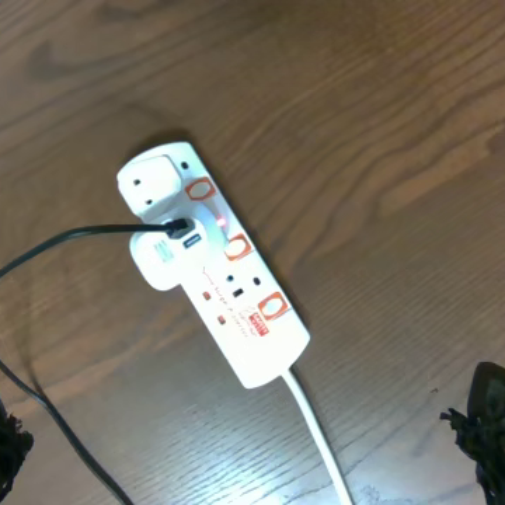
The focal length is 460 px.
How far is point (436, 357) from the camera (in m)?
0.365
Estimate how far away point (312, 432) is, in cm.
37.2
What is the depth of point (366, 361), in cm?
37.1
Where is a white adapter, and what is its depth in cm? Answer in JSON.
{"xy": [205, 260], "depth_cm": 33.3}
